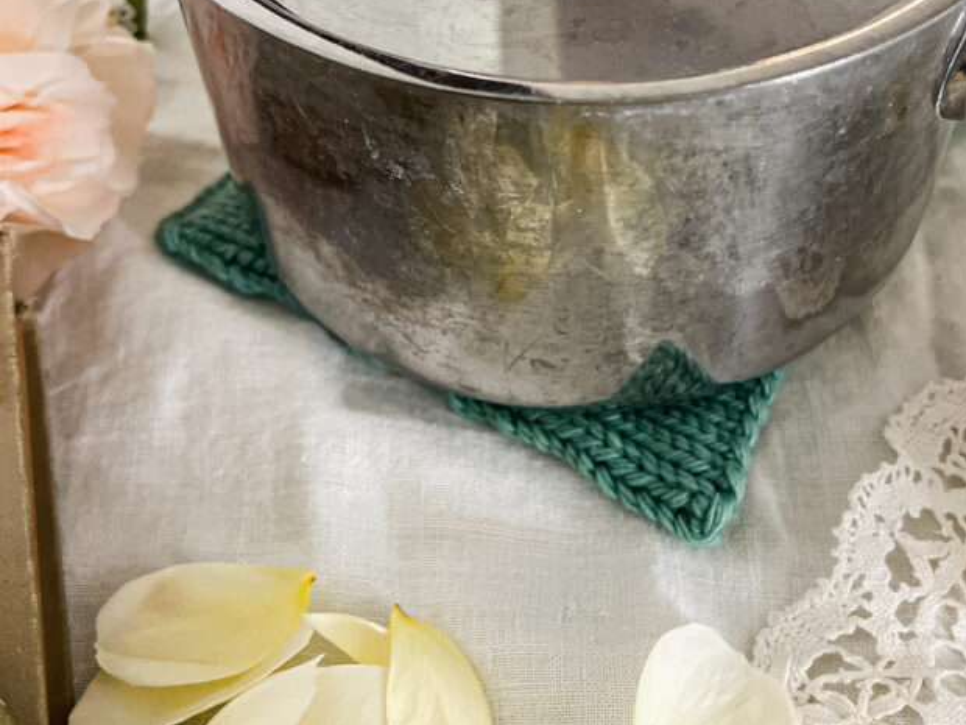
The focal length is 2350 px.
Question: How far back from the lens is the teal knitted potholder?
Answer: 0.474 meters.

Question: How much distance separates the camera from the pot rim?
Answer: 0.402 meters.

